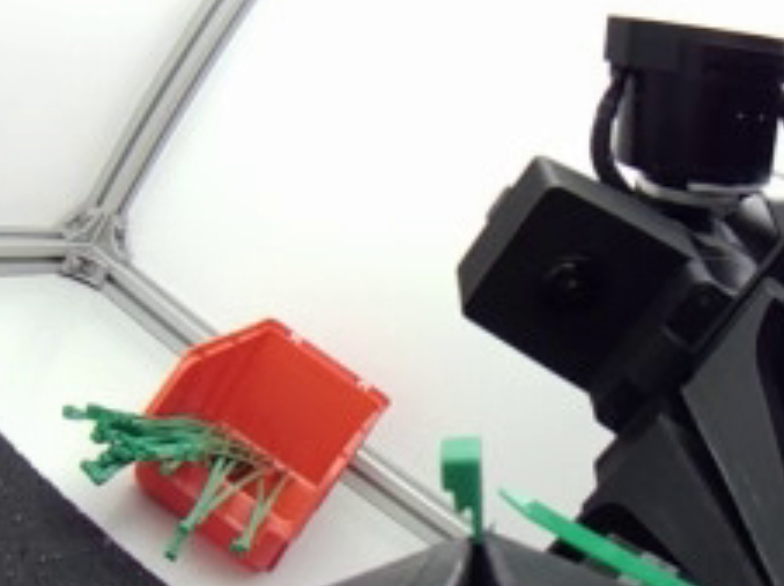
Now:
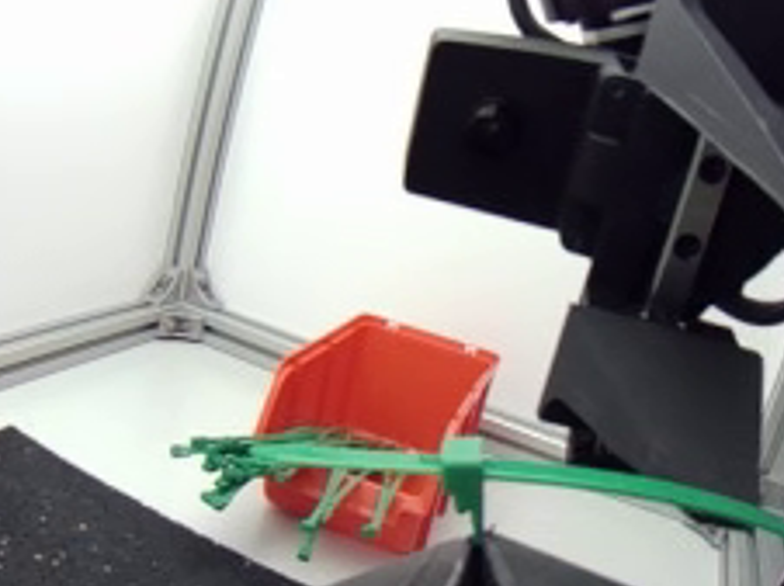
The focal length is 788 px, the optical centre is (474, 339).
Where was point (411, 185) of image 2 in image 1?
[469, 309]
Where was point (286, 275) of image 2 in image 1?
[198, 247]
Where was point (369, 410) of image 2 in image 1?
[253, 417]
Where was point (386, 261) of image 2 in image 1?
[307, 273]
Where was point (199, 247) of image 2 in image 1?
[126, 196]
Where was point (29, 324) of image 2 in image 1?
out of view
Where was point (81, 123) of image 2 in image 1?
[60, 38]
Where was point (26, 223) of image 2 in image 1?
out of view
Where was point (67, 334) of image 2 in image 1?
out of view
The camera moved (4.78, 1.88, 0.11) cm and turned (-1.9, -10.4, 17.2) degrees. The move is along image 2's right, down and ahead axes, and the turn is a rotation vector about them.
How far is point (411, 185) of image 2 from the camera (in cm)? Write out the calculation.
Match in image 1: (469, 309)
Lens distortion: small
Corrected for the turn = (469, 309) rotated by (1.9, 10.4, -17.2) degrees = (599, 264)
Disparity in x = 599 - 411 = 188 px
Pixels from centre = 599 - 474 = 125 px
Depth = (focal length · move right - pixels from centre · move ahead) / disparity = (788 · 4.78 - 125 · 0.11) / 188 = (3766.64 - 13.75) / 188 = 3752.89 / 188 = 20.0 cm
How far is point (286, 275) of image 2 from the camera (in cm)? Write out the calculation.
Match in image 1: (198, 247)
Lens distortion: too large to triangulate
Depth ≈ 90.6 cm
